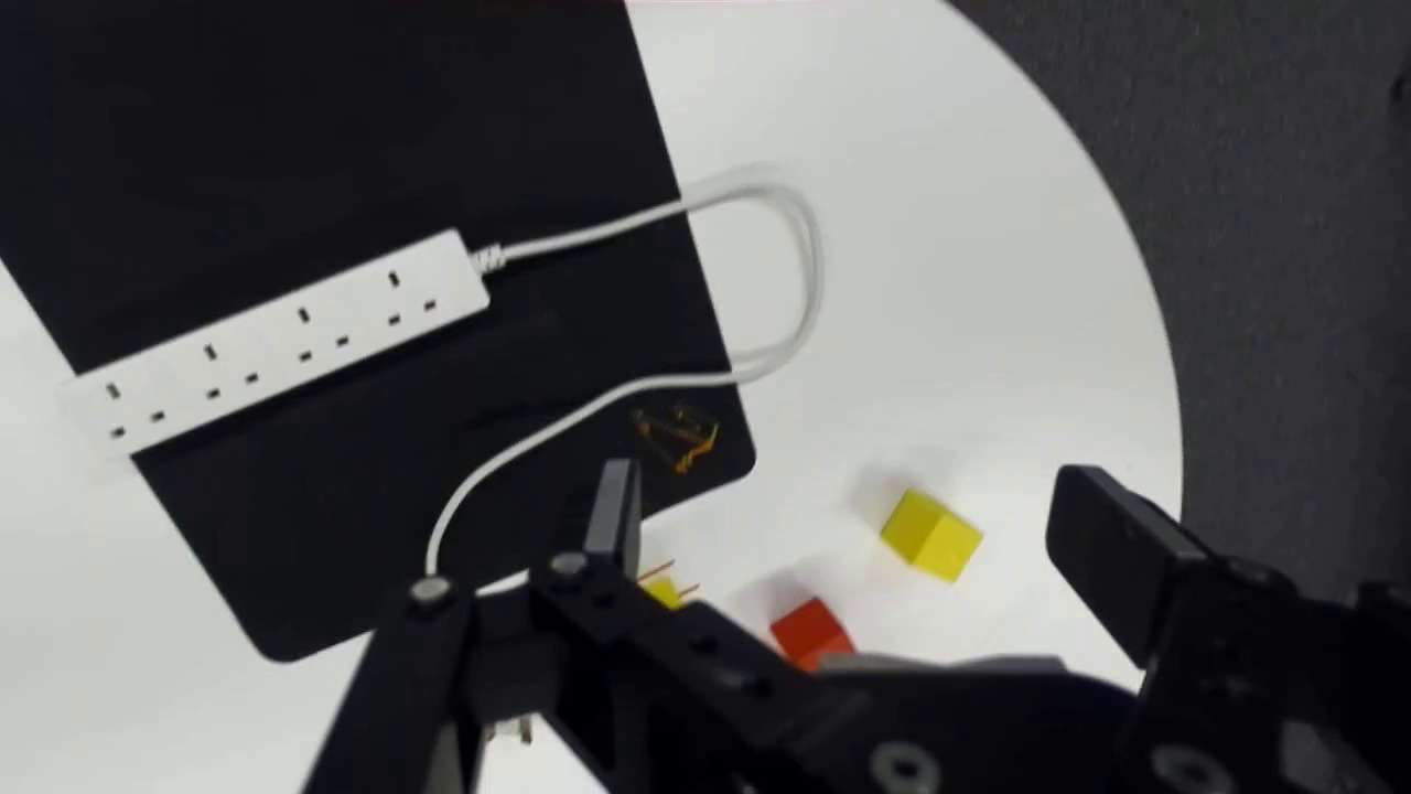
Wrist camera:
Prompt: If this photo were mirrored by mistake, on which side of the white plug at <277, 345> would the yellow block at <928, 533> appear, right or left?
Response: left

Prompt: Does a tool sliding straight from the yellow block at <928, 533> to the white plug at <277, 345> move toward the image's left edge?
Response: yes

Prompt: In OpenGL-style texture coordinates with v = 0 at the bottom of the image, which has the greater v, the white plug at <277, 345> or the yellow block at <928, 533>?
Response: the white plug

